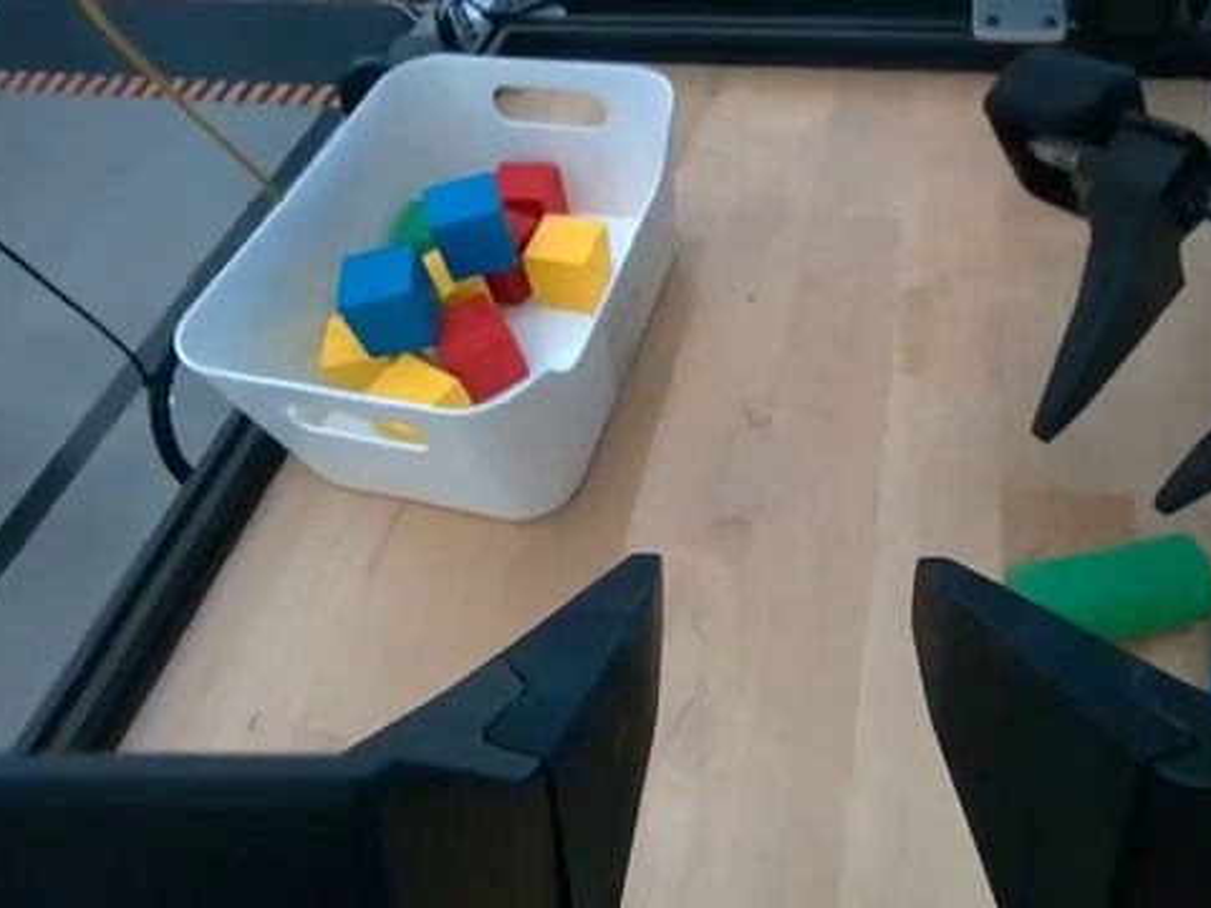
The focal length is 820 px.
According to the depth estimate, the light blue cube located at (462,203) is 34 cm from the camera.
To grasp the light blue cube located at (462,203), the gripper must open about 3 cm.
